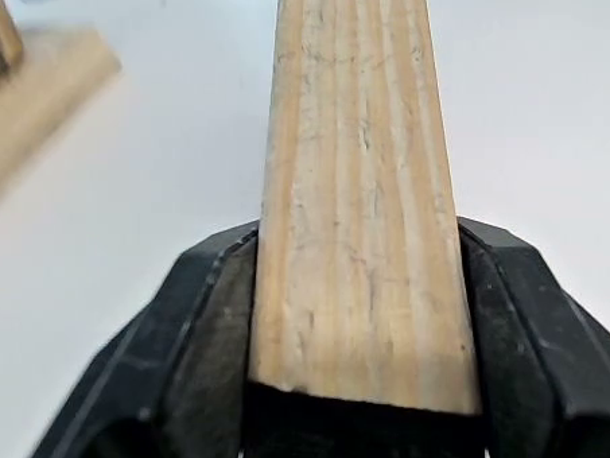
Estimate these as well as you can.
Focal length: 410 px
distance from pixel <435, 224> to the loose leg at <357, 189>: 17 millimeters.
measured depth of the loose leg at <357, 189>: 81 millimeters.
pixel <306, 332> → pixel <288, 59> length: 63 millimeters.
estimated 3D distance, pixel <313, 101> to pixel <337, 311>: 48 millimeters.
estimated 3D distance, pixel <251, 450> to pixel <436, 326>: 37 millimeters.
